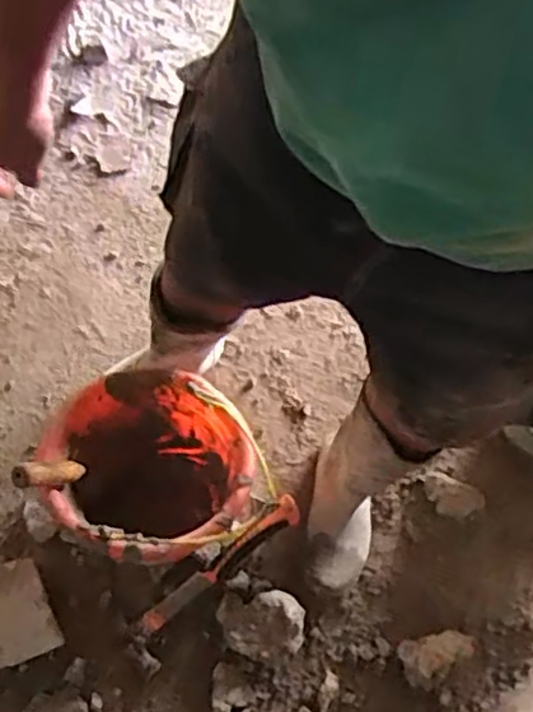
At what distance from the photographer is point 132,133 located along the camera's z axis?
1419 mm

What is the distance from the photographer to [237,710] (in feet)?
3.644

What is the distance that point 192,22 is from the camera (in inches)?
59.56

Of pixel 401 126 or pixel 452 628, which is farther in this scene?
pixel 452 628

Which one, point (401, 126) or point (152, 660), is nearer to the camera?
point (401, 126)

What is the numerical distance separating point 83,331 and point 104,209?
0.760 feet

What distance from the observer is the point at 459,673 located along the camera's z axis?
118.1cm

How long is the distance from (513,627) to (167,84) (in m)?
1.087

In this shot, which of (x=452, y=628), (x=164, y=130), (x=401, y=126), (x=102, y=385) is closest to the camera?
(x=401, y=126)

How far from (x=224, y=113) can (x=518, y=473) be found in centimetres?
87.8

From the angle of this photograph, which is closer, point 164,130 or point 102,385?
point 102,385

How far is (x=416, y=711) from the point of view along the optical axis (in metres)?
1.160

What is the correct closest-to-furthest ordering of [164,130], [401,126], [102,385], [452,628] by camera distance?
[401,126] < [102,385] < [452,628] < [164,130]

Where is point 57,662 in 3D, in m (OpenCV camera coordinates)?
(-0.313, 0.462, 1.086)

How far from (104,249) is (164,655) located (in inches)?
27.04

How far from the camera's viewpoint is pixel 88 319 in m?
1.291

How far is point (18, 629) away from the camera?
98.8 centimetres

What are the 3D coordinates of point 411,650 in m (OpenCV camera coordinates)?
(0.215, 0.446, 1.169)

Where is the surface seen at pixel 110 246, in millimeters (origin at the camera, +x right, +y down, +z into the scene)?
(-275, -186, 1346)

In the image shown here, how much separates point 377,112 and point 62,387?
3.245ft

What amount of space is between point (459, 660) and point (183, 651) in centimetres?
41.1

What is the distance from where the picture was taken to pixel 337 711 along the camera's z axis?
1.150m

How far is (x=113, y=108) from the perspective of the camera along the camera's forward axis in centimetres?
141.9
